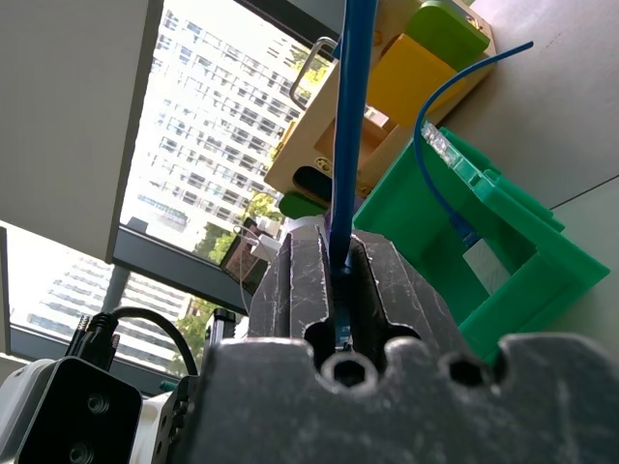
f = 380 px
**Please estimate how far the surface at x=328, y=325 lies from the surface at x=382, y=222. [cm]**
Close to 28.0 cm.

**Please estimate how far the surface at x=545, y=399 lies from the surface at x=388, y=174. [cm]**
Close to 28.5 cm.

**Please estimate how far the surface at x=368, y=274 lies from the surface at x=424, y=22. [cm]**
Close to 36.3 cm.

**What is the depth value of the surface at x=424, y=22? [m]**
About 0.356 m.

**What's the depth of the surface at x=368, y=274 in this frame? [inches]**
The camera is 2.9 in from the surface at x=368, y=274.

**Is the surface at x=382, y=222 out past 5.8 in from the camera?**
Yes.

